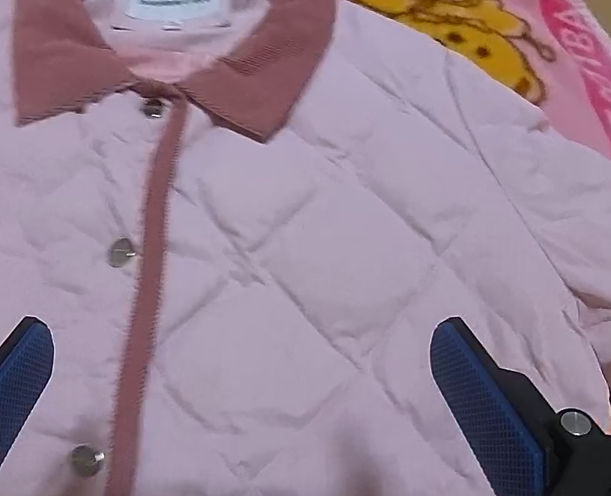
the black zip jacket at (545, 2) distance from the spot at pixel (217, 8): Not visible
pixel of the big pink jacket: (239, 245)
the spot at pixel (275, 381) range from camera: 19.8 cm
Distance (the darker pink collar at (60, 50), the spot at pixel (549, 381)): 34.3 cm
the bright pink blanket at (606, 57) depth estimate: 40.5 cm
